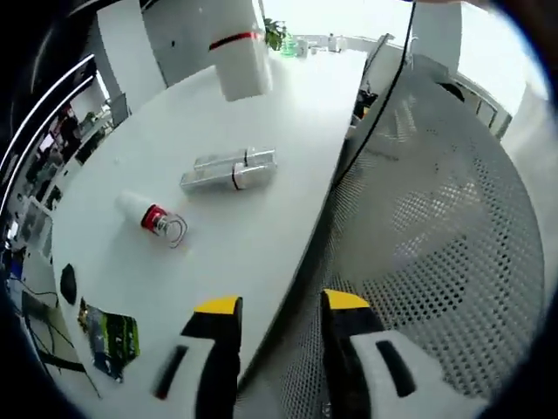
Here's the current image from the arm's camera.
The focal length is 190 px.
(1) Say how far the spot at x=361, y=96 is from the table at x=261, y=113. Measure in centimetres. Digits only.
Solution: 43.6
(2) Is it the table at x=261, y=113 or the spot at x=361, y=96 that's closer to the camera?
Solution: table at x=261, y=113
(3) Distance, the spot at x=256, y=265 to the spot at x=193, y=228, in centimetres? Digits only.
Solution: 9.9
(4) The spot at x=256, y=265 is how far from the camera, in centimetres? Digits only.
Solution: 18.2
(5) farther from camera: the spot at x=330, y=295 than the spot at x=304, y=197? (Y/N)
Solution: N
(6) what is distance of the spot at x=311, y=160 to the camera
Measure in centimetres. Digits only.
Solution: 26.1
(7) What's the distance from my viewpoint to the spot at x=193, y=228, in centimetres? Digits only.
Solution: 21.5
